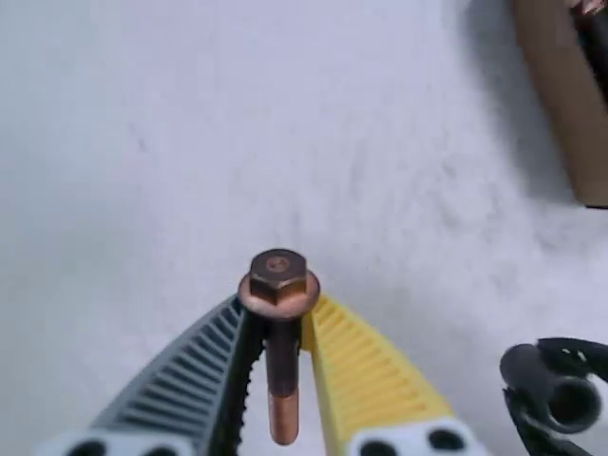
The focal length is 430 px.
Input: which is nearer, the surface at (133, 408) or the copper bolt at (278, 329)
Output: surface at (133, 408)
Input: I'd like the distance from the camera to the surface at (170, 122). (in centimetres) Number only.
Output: 27.7
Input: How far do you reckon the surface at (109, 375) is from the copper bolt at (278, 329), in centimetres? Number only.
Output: 22.7
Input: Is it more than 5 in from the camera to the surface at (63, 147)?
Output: yes
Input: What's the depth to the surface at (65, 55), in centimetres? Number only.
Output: 28.0
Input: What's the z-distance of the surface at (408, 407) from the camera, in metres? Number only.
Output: 0.084
